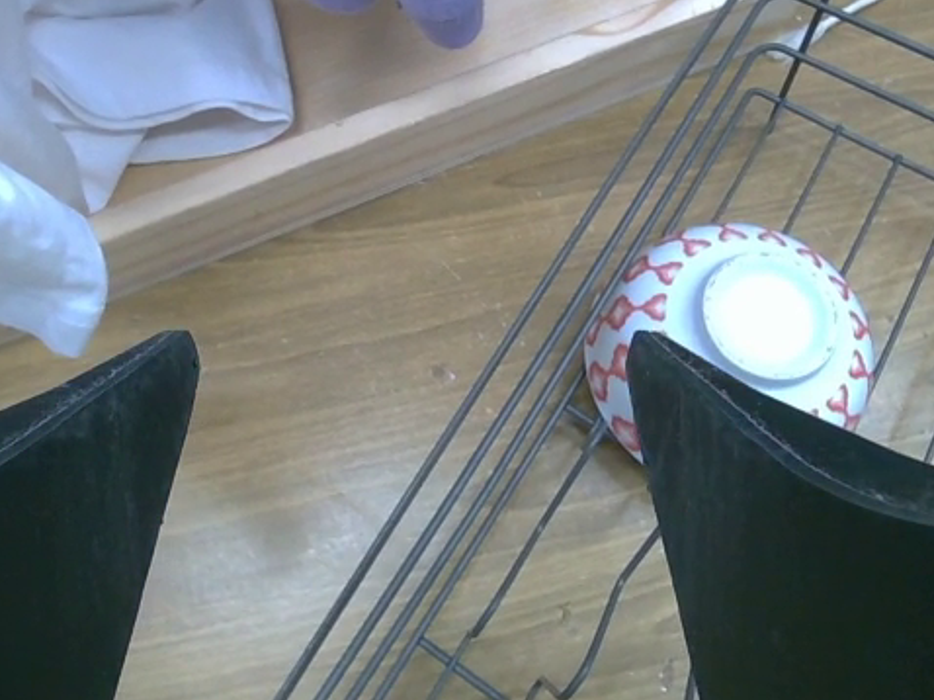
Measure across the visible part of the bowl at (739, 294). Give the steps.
Physical size ≈ 10.7 cm
Edge pixels: (585, 355), (864, 315)
Apparent size = √((864 − 585)² + (355 − 315)²) = 282 px
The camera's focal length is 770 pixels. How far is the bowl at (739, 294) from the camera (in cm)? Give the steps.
Distance = focal length × physical size / apparent size = 770 × 10.7 / 282 = 29.2 cm
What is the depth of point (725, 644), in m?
0.101
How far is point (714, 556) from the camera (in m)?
0.105
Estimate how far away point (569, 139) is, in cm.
40.3
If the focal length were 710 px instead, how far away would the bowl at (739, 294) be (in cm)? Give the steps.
Distance = focal length × physical size / apparent size = 710 × 10.7 / 282 = 26.9 cm
